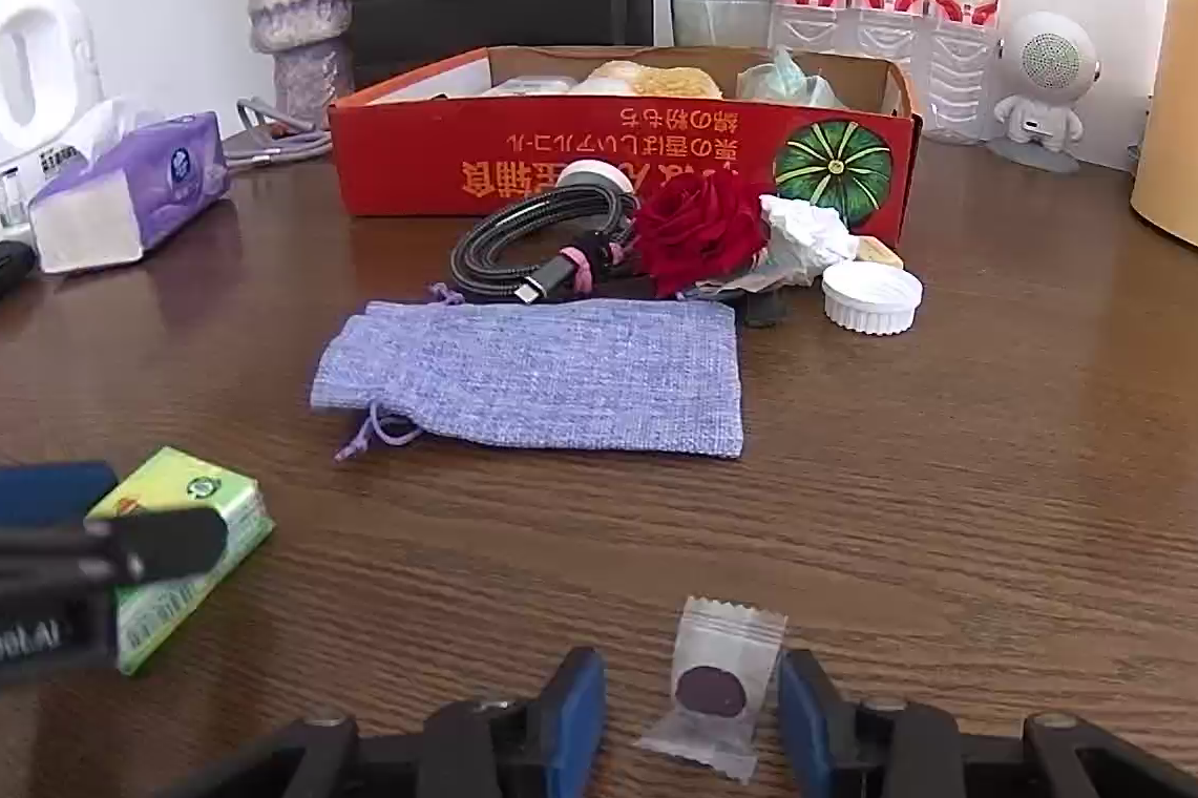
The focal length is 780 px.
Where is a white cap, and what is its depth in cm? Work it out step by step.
Position in the image: (871, 300)
Edges: (822, 290), (919, 305)
Size in the image = sqrt((919 - 822)**2 + (305 - 290)**2) = 98 px
Real size ~ 4.0 cm
Distance = focal length * real size / size in the image = 780 * 4.0 / 98 = 31.8 cm
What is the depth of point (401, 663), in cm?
17.6
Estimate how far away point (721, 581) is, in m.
0.199
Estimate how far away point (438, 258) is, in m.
0.365
